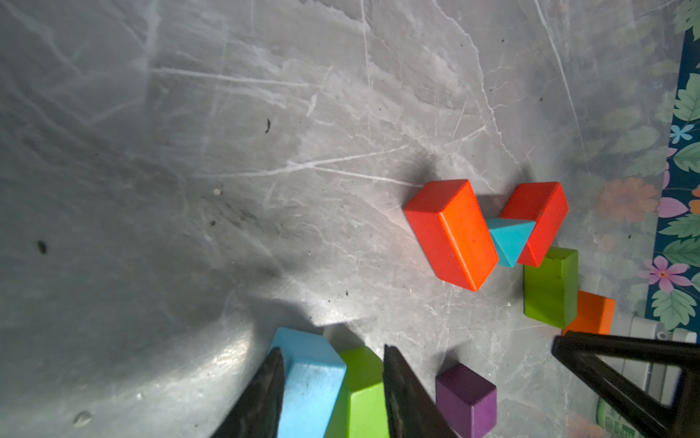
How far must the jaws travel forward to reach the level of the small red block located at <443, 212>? approx. 58 mm
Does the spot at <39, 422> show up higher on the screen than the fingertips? no
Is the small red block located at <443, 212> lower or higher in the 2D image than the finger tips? higher
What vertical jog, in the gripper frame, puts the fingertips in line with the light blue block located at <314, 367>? down 6 mm
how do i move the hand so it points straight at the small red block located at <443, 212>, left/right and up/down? right 55 mm; up 32 mm
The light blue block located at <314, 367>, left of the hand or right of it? left
